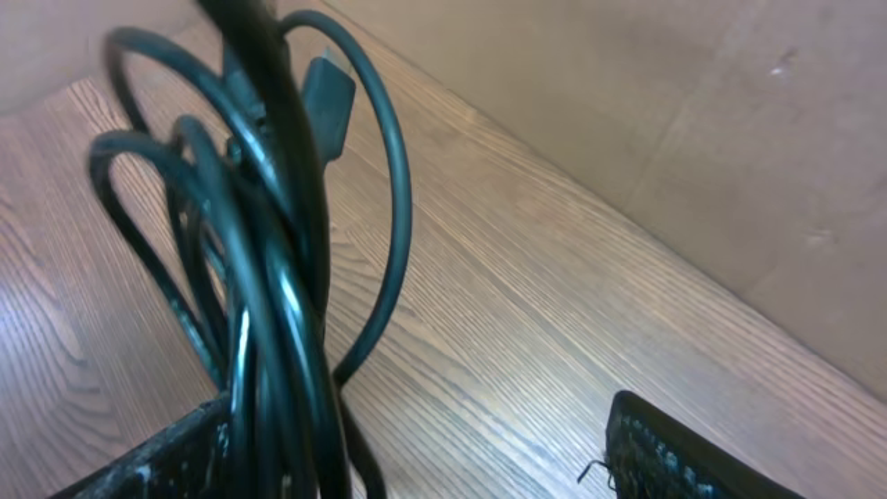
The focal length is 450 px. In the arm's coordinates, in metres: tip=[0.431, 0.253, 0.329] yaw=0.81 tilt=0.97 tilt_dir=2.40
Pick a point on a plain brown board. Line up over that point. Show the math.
Plain brown board: at (703, 104)
Going straight down, the gripper lands at: (450, 488)
Error right in the image ≈ 0.211 m
Error up in the image ≈ 0.274 m
Image right, in the arm's axes = (cos(yaw), sin(yaw)) = (cos(0.81), sin(0.81)) = (0.689, 0.724)
Image up, in the arm's axes = (-sin(yaw), cos(yaw)) = (-0.724, 0.689)
Move = error right × image right + error up × image up = 0.211 × (0.689, 0.724) + 0.274 × (-0.724, 0.689) = (-0.053, 0.342) m
Goal = tip + move = (0.431, 0.253) + (-0.053, 0.342) = (0.378, 0.595) m
Length of the move = √((-0.053)² + 0.342²) = 0.346 m
Lined up before moving (within 0.02 m)? 0.346 ≥ 0.02, so no
